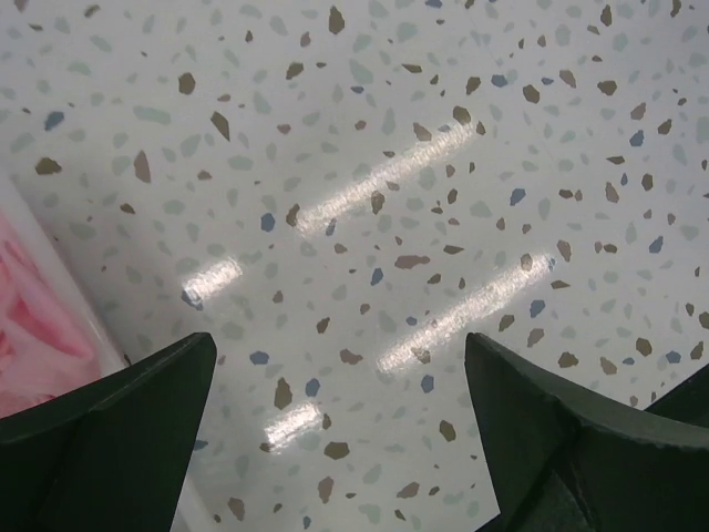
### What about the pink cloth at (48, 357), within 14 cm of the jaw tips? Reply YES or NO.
NO.

